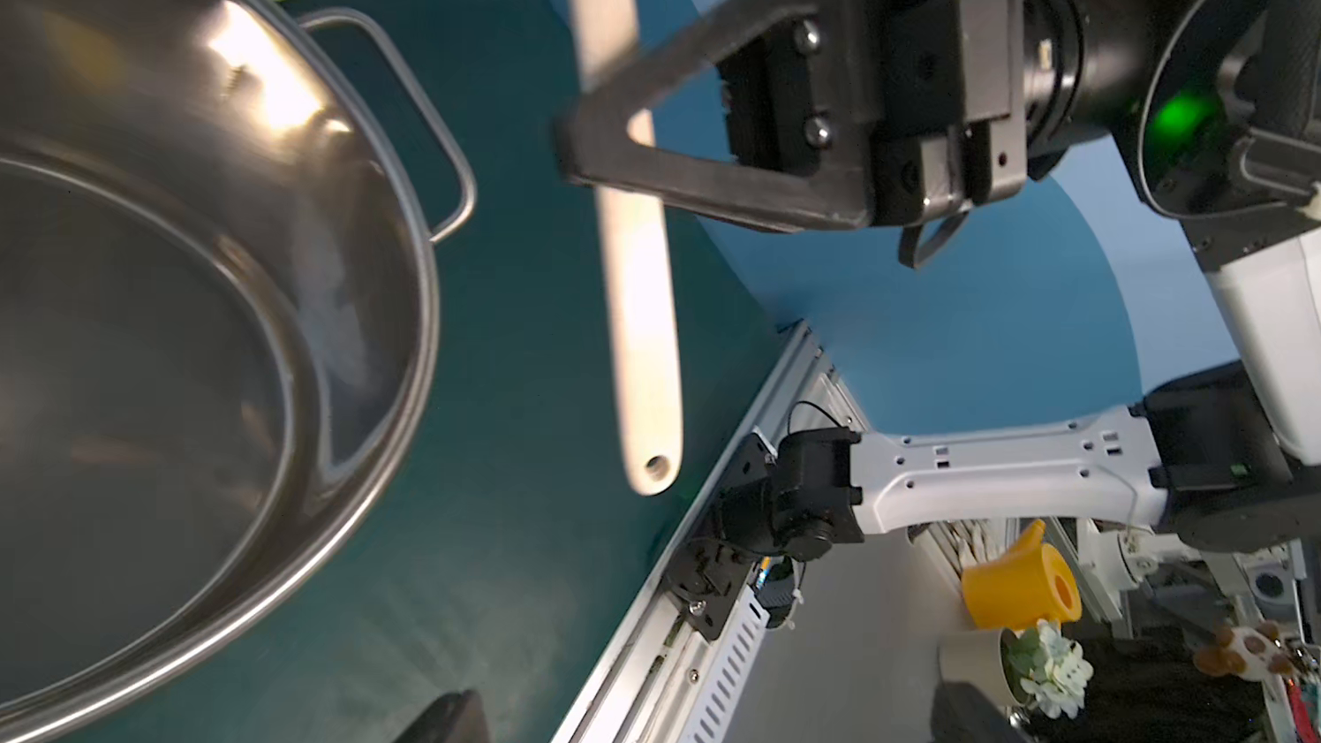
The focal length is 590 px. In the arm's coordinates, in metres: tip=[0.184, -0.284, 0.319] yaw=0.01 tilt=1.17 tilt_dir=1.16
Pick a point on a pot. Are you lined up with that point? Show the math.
Pot: pixel (159, 279)
Where the gripper would land if lowered straight down: (269, 700)
Offset right in the picture ≈ -0.106 m
Offset up in the picture ≈ 0.176 m
Picture right, in the arm's axes = (cos(yaw), sin(yaw)) = (cos(0.01), sin(0.01)) = (1.000, 0.010)
Picture up, in the arm's axes = (-sin(yaw), cos(yaw)) = (-0.010, 1.000)
Move = offset right * picture right + offset up * picture up = -0.106 * (1.000, 0.010) + 0.176 * (-0.010, 1.000) = (-0.108, 0.175) m
Goal = tip + move = (0.184, -0.284) + (-0.108, 0.175) = (0.076, -0.109) m
Distance to move = sqrt((-0.108)^2 + 0.175^2) = 0.206 m
Lined up (within 0.02 m)? 0.206 >= 0.02, so no
